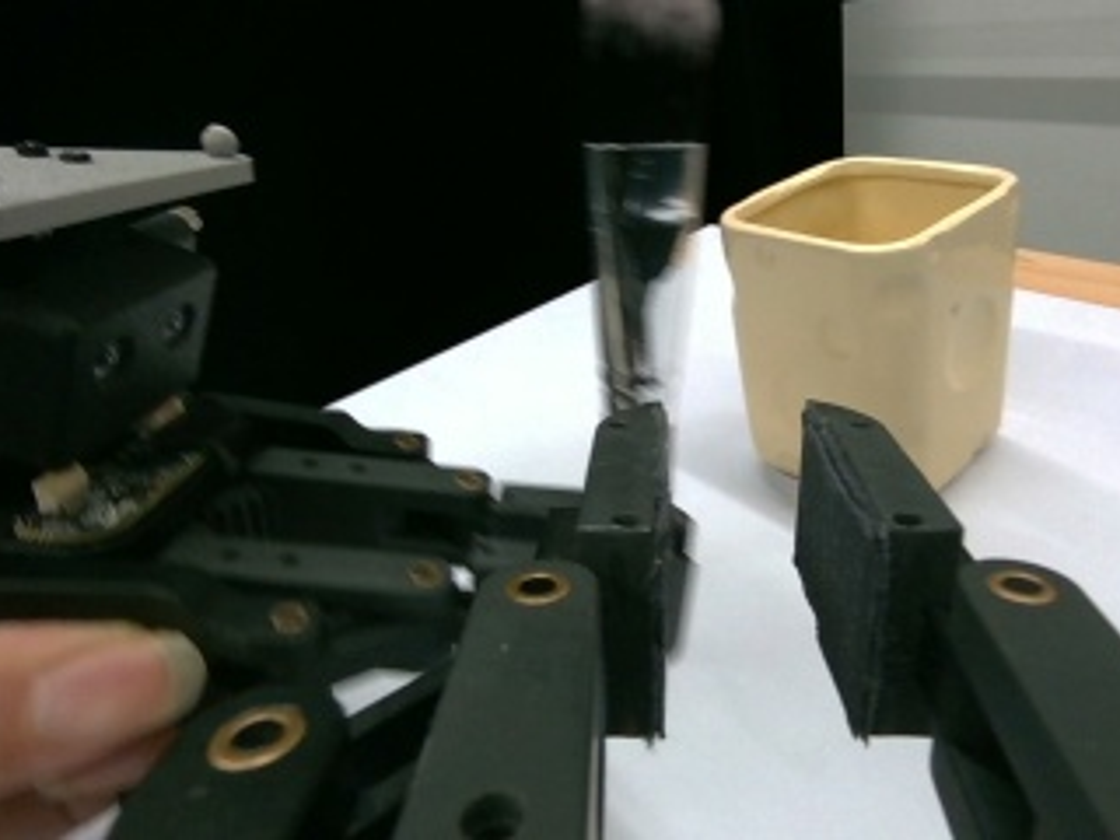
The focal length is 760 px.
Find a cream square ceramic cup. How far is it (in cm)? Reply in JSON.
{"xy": [855, 218], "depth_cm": 30.8}
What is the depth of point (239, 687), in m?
0.119
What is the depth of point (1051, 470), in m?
0.292
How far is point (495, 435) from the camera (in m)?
0.384
